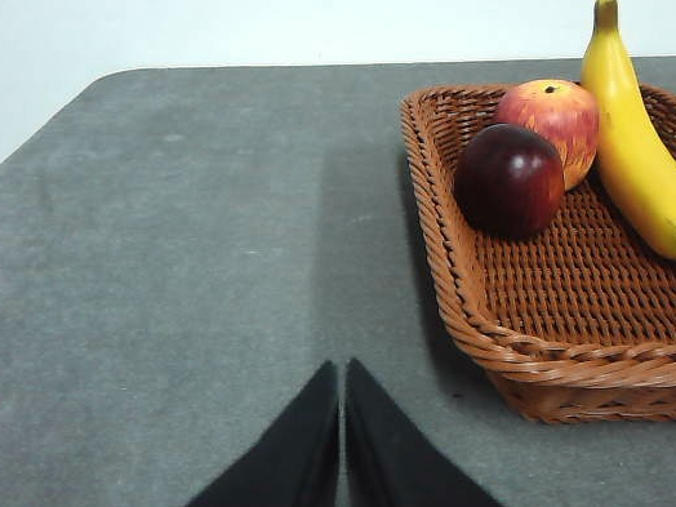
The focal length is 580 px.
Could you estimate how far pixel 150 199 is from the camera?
16.93 inches

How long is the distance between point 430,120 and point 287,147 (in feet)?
0.453

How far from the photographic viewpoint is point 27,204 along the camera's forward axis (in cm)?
42.7

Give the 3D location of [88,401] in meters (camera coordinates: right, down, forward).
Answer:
(-0.114, 0.068, 0.273)

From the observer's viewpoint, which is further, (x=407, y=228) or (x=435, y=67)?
(x=435, y=67)

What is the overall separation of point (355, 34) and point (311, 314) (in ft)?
1.493

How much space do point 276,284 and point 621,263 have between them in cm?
19.6

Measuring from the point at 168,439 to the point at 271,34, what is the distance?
1.748 ft

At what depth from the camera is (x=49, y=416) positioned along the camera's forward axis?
26.7 centimetres

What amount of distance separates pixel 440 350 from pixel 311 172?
0.214 meters

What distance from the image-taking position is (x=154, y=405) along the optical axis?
27.0cm

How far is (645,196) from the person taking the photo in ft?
1.078

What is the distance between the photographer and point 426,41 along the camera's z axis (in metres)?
0.677

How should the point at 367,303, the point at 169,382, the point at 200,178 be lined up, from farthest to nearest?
the point at 200,178, the point at 367,303, the point at 169,382

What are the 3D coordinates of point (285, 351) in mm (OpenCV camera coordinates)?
(-26, 49, 297)

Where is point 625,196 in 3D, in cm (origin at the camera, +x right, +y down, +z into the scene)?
(17.0, -3.4, 34.7)

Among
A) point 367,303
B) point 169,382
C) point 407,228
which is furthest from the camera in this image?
point 407,228

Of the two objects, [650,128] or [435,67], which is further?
[435,67]

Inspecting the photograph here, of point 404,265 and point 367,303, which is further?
point 404,265

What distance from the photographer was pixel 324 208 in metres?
0.413

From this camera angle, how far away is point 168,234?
0.389m

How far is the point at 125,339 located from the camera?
0.306 m

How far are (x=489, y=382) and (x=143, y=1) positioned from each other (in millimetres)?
584
